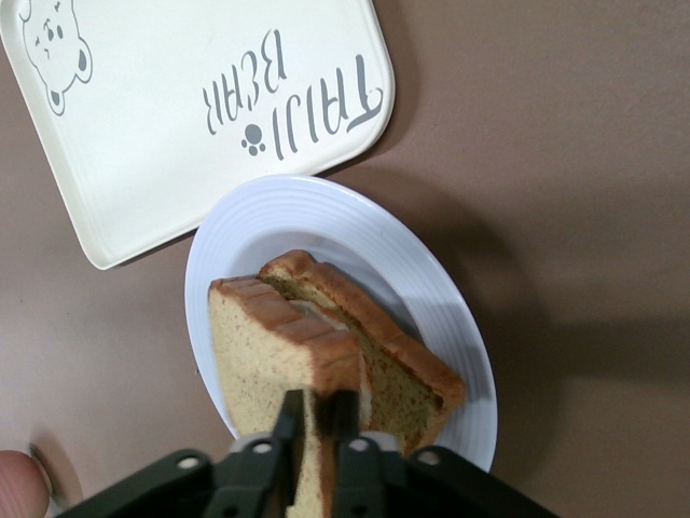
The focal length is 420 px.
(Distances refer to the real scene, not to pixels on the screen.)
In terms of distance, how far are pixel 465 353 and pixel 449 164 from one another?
0.087 meters

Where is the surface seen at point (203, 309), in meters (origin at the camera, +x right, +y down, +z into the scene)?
(-0.101, 0.034, 0.293)

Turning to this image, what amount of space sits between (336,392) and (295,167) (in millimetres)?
143

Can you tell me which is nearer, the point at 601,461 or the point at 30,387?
the point at 601,461

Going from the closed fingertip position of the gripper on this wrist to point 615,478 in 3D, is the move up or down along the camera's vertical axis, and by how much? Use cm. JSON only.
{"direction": "down", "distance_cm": 4.1}

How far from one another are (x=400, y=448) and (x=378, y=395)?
2.6cm

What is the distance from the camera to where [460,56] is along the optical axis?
182mm

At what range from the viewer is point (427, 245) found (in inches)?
8.48

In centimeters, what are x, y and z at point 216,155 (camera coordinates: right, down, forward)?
(-9.1, -7.2, 28.7)

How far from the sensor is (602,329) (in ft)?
0.582

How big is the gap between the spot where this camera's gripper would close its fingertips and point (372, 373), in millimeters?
46

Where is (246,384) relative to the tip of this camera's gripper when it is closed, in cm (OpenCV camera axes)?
(-3.9, 0.1, 4.0)

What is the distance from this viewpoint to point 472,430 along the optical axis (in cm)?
18.9

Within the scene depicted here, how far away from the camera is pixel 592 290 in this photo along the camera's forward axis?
176mm

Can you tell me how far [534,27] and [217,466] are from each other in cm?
19.2

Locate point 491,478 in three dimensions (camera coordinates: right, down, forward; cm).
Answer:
(3.5, 5.3, 10.1)

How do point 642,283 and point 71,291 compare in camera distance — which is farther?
point 71,291

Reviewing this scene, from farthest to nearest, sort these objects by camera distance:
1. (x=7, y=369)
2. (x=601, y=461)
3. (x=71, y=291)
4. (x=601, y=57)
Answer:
(x=7, y=369) > (x=71, y=291) > (x=601, y=461) > (x=601, y=57)

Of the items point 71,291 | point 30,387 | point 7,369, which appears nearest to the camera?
point 71,291

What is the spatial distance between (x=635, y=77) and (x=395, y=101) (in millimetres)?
99

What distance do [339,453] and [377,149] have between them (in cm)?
15.2

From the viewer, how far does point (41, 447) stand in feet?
2.596

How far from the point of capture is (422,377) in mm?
182

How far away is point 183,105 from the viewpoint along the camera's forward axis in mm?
293

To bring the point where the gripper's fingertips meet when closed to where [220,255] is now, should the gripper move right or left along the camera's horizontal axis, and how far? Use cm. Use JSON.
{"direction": "left", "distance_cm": 7.0}

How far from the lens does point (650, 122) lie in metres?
0.151

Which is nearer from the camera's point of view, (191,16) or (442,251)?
(442,251)
